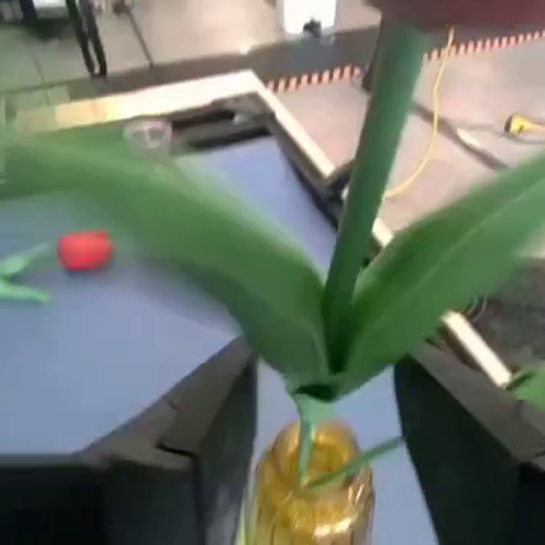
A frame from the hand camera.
Estimate the camera's range to the yellow vase at pixel (294, 515). Give it in cm. Answer: 21.2 cm
Estimate the camera's range to the long leaf at pixel (451, 256). Give it in cm. Answer: 9.2 cm
what sideways move puts the gripper in line with the yellow vase at pixel (294, 515)? Give it in cm. Answer: left 0.6 cm
What is the two-direction offset between the gripper axis and the long leaf at pixel (451, 256)? Give it in cm. Answer: right 2.1 cm; up 2.7 cm
How far do you have to raise or lower the gripper, in its own frame, to point straight at the yellow vase at pixel (294, 515)? Give it in cm. Answer: down 11.7 cm
